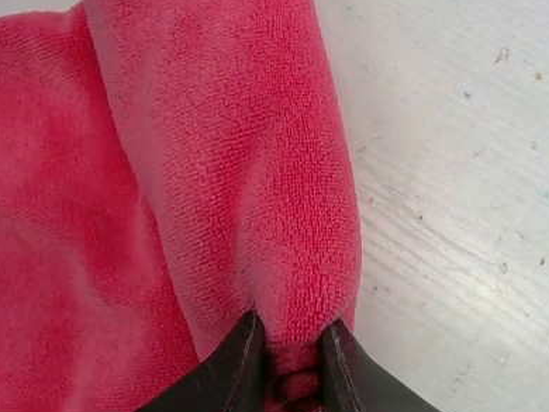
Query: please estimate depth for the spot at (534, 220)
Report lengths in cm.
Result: 19.4 centimeters
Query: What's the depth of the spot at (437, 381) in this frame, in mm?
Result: 186 millimeters
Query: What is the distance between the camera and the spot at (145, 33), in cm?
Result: 16.7 centimeters
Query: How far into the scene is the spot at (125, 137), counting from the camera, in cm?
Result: 17.4 centimeters
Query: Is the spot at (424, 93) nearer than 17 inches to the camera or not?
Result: yes
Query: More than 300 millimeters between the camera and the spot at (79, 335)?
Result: no
